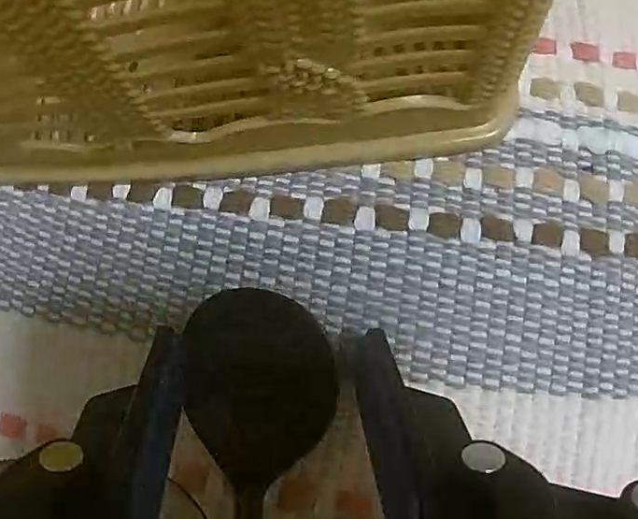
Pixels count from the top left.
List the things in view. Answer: Spoon, basket, woven striped cloth, gripper fingers
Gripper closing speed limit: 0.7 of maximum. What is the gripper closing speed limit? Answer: The gripper closing speed limit is 0.7 of maximum.
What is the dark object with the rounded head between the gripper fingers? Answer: It looks like a black spoon.
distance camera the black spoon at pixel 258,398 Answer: 12.8 centimeters
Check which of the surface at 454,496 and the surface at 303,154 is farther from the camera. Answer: the surface at 303,154
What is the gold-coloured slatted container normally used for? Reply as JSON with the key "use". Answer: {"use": "holding or storing items"}
